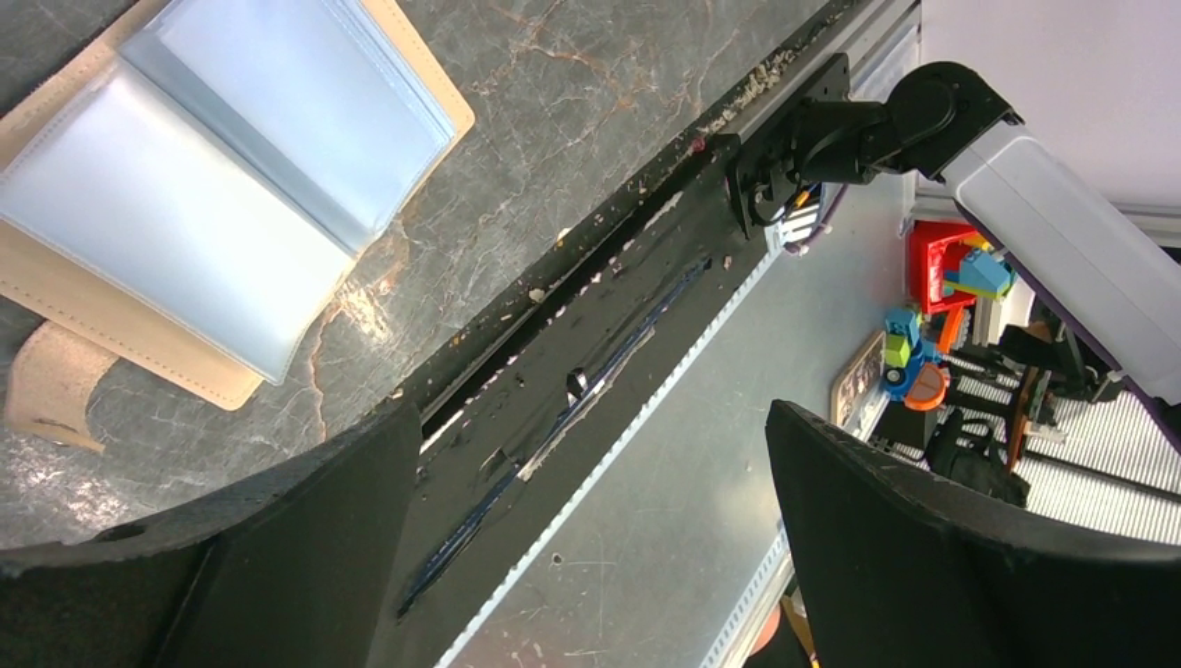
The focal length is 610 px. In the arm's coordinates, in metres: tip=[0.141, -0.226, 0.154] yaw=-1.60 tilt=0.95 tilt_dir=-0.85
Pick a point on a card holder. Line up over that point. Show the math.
Card holder: at (128, 191)
Going straight down, the gripper lands at: (333, 309)
Error right in the picture ≈ -0.063 m
Error up in the picture ≈ 0.051 m
Picture right, in the arm's axes = (cos(yaw), sin(yaw)) = (cos(-1.60), sin(-1.60)) = (-0.029, -1.000)
Picture up, in the arm's axes = (-sin(yaw), cos(yaw)) = (1.000, -0.029)
Move = error right × picture right + error up × picture up = -0.063 × (-0.029, -1.000) + 0.051 × (1.000, -0.029) = (0.053, 0.062) m
Goal = tip + move = (0.141, -0.226) + (0.053, 0.062) = (0.194, -0.164) m
Distance to move = √(0.053² + 0.062²) = 0.082 m
Lined up before the move (within 0.02 m)? 0.082 ≥ 0.02, so no
